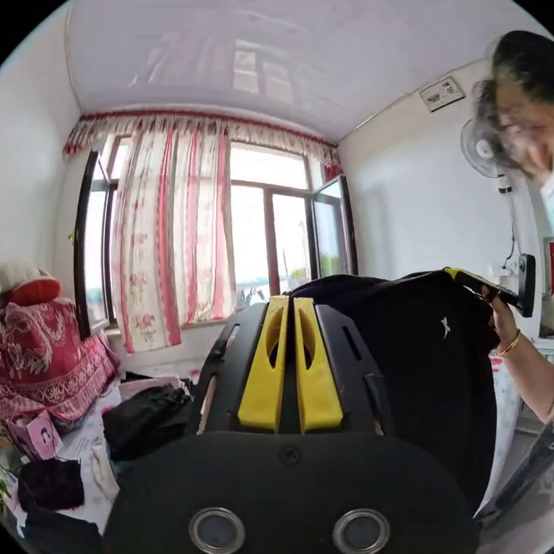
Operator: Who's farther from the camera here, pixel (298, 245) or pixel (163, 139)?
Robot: pixel (298, 245)
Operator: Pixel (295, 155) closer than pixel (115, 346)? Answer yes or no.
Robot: no
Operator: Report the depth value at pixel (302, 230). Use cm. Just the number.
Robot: 286
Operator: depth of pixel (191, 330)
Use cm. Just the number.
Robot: 185
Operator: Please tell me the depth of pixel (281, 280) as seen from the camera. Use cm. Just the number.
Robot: 263
